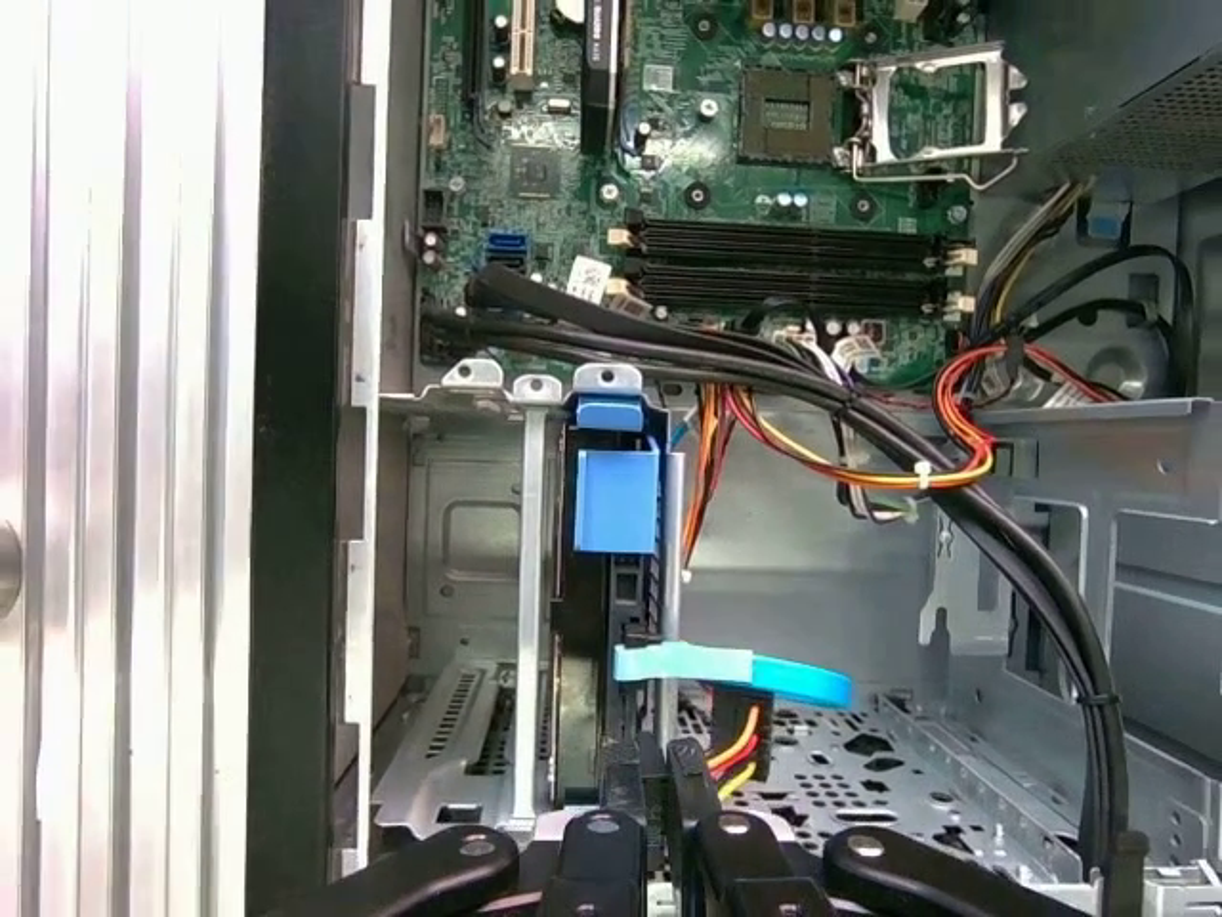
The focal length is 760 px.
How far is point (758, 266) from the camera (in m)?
0.332
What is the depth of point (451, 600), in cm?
34.5
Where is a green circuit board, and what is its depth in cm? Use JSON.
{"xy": [506, 170], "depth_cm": 32.7}
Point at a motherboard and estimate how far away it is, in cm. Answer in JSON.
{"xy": [642, 148], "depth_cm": 32.9}
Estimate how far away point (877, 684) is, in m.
0.361
